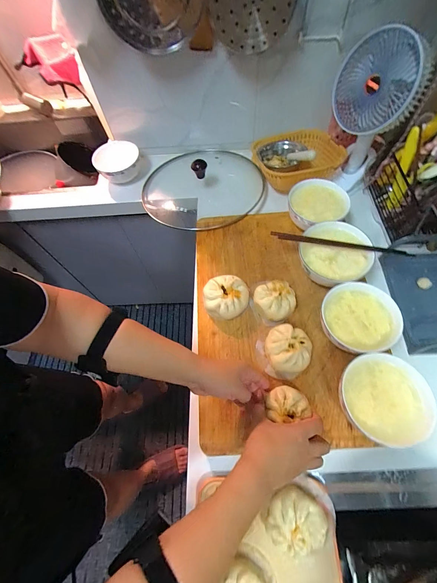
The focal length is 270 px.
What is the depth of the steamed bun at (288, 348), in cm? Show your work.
Edges: (288, 323), (289, 374)
Actual span ≈ 9.0 cm
Apparent span = √((289 - 288)² + (374 - 323)²) = 51 px
Depth = focal length × actual span / apparent span = 270 × 9.0 / 51 = 47.6 cm
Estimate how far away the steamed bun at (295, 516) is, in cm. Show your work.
Edges: (272, 498), (322, 547)
Actual span ≈ 9.9 cm
Apparent span = √((322 - 272)² + (547 - 498)²) = 70 px
Depth = focal length × actual span / apparent span = 270 × 9.9 / 70 = 38.2 cm
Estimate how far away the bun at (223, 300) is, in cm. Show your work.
Edges: (203, 297), (249, 297)
Actual span ≈ 9.2 cm
Apparent span = 249 - 203 = 46 px
Depth = focal length × actual span / apparent span = 270 × 9.2 / 46 = 54.0 cm
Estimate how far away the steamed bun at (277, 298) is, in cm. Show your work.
Edges: (253, 301), (296, 301)
Actual span ≈ 8.4 cm
Apparent span = 296 - 253 = 43 px
Depth = focal length × actual span / apparent span = 270 × 8.4 / 43 = 52.7 cm
